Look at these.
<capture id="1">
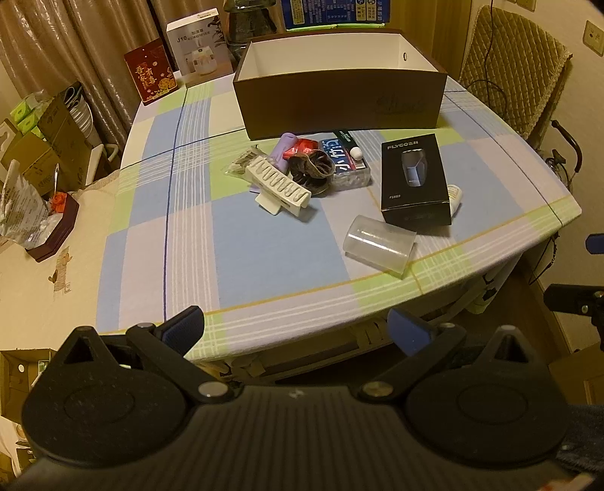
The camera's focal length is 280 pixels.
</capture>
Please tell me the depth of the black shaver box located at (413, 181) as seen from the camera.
approximately 12.4 in
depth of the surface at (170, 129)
approximately 20.6 in
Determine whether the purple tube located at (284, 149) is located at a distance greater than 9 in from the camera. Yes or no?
yes
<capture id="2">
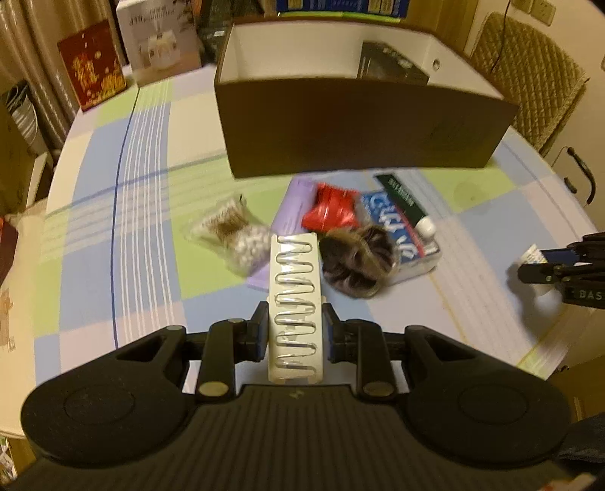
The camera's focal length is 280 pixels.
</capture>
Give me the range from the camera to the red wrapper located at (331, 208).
approximately 9.4 in
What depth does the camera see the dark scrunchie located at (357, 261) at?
approximately 7.6 in
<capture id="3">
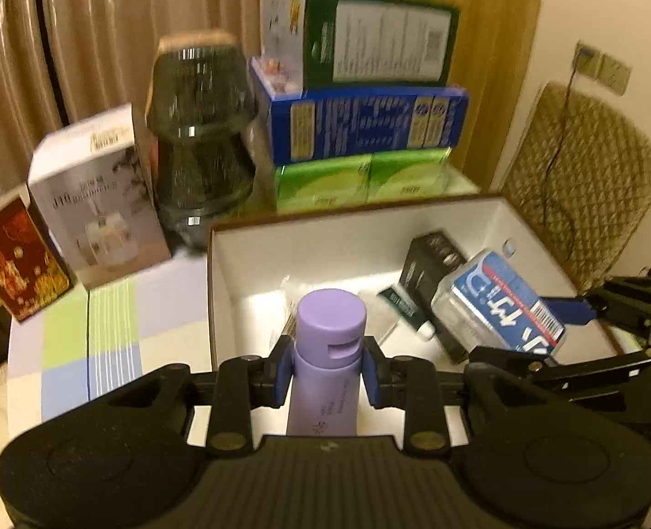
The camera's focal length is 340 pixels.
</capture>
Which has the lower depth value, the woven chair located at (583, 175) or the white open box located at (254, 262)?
the white open box
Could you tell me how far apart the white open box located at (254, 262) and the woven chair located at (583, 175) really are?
approximately 33.0 in
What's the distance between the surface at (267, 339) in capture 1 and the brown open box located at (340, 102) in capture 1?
approximately 14.8 in
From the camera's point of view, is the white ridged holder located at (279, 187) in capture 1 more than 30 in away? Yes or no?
no
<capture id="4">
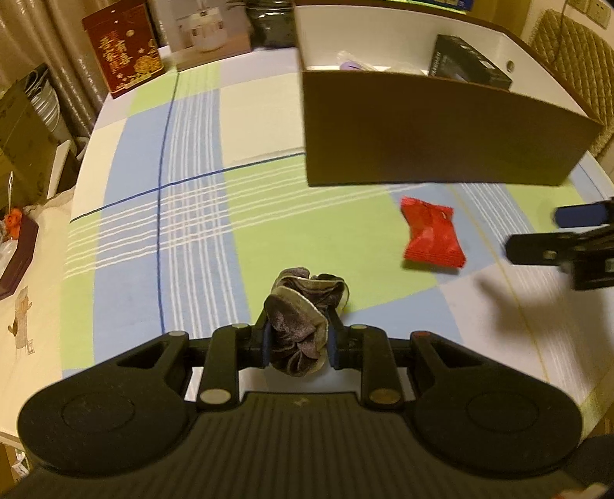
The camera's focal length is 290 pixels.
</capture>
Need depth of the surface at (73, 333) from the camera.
approximately 7.7 in
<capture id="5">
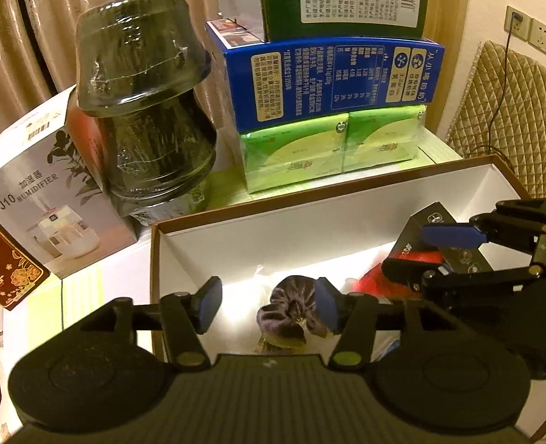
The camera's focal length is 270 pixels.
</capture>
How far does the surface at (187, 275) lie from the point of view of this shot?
approximately 8.8 in
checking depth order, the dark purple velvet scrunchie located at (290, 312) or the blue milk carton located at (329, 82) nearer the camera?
the dark purple velvet scrunchie
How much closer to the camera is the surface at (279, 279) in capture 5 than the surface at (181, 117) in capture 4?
2.2 in
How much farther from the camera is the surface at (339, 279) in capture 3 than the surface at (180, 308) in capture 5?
12.5 in
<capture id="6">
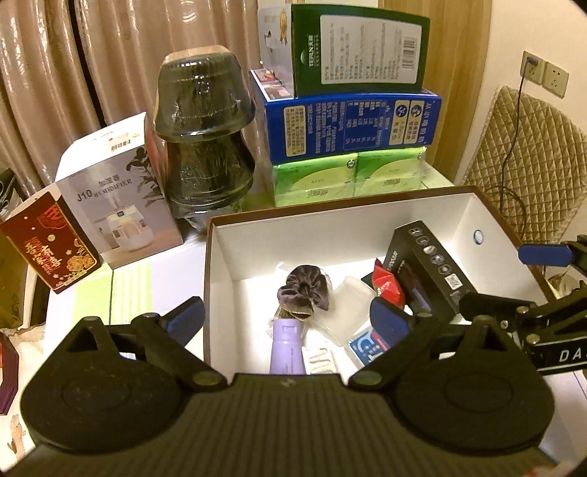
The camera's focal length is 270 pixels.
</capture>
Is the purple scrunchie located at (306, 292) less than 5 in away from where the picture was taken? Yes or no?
no
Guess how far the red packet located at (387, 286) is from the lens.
approximately 11.4 in
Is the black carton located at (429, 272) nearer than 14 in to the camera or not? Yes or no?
yes
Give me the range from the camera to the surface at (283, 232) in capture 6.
approximately 11.9 in
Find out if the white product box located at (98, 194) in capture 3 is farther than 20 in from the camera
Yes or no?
no
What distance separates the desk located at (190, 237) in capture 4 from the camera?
approximately 9.5 in
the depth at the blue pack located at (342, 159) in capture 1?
approximately 15.0 in
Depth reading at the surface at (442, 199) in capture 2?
approximately 11.4 in
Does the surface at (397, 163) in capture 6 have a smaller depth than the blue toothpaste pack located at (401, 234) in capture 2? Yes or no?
no
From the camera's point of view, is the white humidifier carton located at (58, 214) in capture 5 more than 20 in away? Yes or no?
no
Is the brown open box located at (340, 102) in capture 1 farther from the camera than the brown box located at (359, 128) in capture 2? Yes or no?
yes
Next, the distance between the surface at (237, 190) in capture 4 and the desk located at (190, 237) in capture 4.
approximately 2.5 in
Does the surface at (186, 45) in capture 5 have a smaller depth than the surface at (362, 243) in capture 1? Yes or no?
yes
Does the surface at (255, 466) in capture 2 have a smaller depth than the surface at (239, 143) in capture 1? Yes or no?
yes
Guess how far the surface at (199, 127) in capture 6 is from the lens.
approximately 10.5 in
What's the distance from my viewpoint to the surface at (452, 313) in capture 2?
approximately 8.6 in
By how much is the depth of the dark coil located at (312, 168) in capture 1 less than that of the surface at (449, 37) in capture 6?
5.1 in
